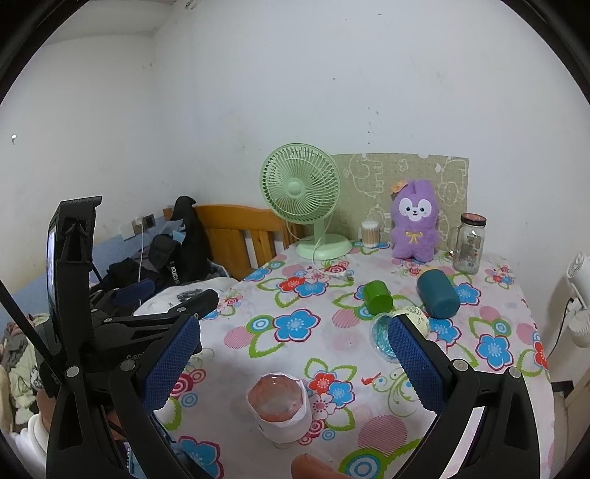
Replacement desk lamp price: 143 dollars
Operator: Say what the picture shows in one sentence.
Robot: A black gripper is held over a table with a floral cloth and various household items in a white-walled room.
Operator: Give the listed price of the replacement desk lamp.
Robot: The listed price is 143 dollars.
Operator: the spot at pixel (127,250) further from lens than the green fan at (301,188)
(yes/no)
Robot: Yes
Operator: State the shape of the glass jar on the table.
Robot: The jar is roughly cylindrical.
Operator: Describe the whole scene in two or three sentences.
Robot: A table with a flowery cloth stands against a plain white wall, holding a fan, a purple plush toy, a glass jar and several cups or containers. Black gripper jaws with dark blue pads reach in from the lower part of the view. A wooden headboard and some dark fabric items are on the left behind the table.
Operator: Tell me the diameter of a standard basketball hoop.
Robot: A standard basketball hoop is 18 inches, or about 46 centimetres, in diameter.
Operator: What is the depth value of the spot at pixel (407,100), in centimeters? A rough figure will do.
Robot: 48 cm
